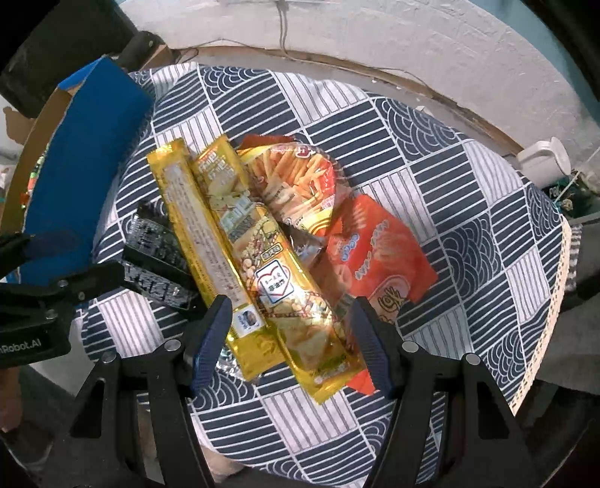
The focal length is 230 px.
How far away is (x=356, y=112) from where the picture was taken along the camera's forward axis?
0.191 metres

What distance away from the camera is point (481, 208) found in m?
0.176

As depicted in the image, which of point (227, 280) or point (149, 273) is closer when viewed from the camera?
point (227, 280)

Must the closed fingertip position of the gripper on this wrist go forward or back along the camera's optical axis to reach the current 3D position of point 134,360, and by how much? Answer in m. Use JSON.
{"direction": "back", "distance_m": 0.066}

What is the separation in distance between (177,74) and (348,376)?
0.381m

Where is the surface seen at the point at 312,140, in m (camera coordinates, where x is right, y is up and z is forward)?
(0.021, 0.097, 0.204)

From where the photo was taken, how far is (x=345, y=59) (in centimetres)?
56.9

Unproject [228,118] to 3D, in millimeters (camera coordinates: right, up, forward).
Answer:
(-63, 126, 205)

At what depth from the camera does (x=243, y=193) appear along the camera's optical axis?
16.2cm

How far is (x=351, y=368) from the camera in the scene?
12.1cm

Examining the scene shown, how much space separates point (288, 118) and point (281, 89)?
3.3 centimetres

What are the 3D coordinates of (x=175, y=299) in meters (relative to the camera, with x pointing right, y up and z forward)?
(-0.103, -0.051, 0.185)

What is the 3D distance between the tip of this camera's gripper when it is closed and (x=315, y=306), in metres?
0.014

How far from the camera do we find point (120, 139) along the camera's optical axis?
21.4cm

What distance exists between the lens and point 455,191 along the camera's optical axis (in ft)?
0.595

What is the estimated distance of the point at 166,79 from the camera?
0.231m

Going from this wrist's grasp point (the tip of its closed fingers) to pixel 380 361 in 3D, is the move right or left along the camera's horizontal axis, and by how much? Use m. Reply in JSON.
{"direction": "right", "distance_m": 0.032}

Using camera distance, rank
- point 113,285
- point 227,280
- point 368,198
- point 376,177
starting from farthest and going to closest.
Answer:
point 376,177
point 368,198
point 227,280
point 113,285

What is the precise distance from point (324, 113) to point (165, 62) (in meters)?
1.014

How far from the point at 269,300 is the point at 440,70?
30.27 inches

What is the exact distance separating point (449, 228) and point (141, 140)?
1.125 feet

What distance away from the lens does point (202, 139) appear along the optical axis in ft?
0.695

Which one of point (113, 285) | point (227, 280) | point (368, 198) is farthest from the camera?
point (368, 198)

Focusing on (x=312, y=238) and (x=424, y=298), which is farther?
(x=424, y=298)

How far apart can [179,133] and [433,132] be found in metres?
0.264

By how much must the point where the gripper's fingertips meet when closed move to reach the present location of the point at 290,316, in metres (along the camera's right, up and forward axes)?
(-0.001, -0.007, 0.006)
